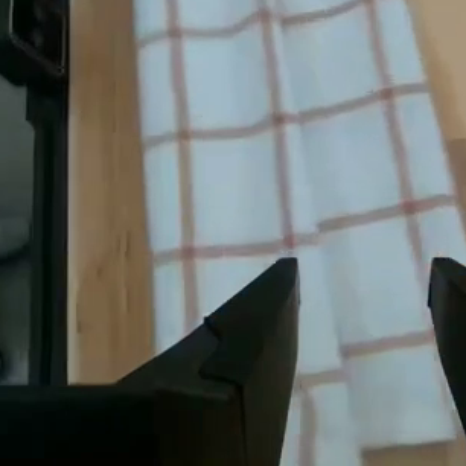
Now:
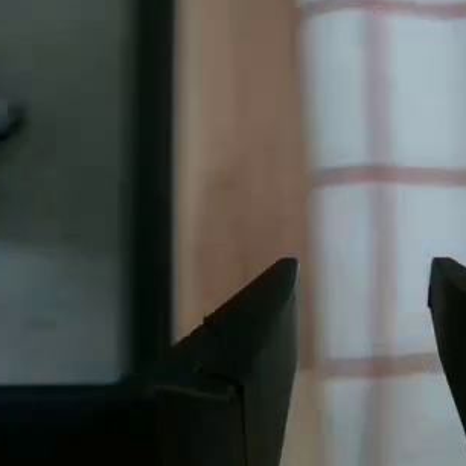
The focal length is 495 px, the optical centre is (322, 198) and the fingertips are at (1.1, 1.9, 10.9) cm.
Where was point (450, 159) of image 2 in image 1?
[240, 236]
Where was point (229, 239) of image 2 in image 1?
[102, 317]
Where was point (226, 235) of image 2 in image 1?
[100, 314]
